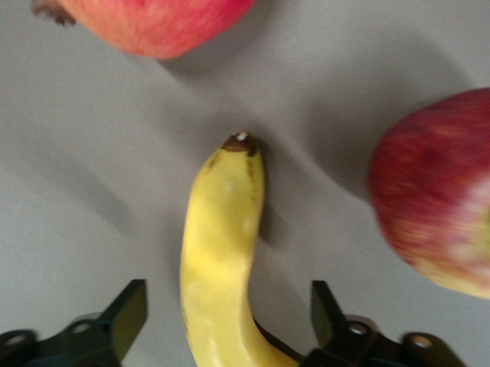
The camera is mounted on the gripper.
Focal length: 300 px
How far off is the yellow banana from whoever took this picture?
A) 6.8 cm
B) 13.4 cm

B)

